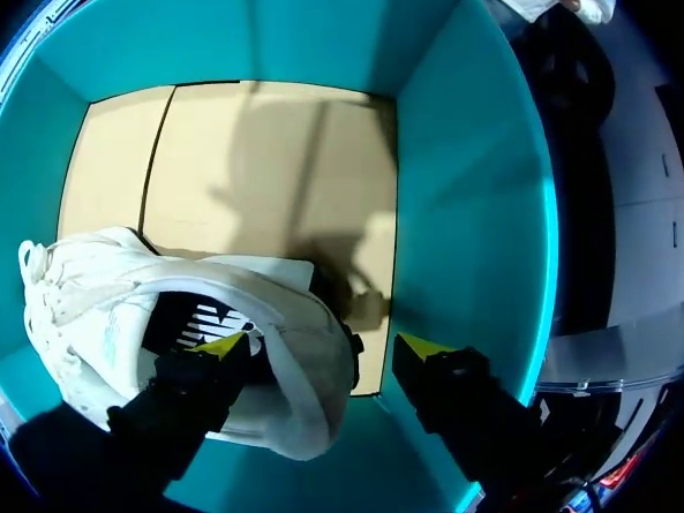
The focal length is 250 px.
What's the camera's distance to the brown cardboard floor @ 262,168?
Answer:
Approx. 17.2 cm.
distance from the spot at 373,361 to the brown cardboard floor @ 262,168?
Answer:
Approx. 17.8 cm.
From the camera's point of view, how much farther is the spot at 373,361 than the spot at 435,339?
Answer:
Approx. 6.2 cm.
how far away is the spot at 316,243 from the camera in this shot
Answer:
Approx. 18.1 cm.
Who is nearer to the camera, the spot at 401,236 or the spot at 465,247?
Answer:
The spot at 465,247.
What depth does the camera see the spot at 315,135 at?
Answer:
Approx. 18.0 cm.
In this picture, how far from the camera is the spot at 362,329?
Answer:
Approx. 18.7 cm.
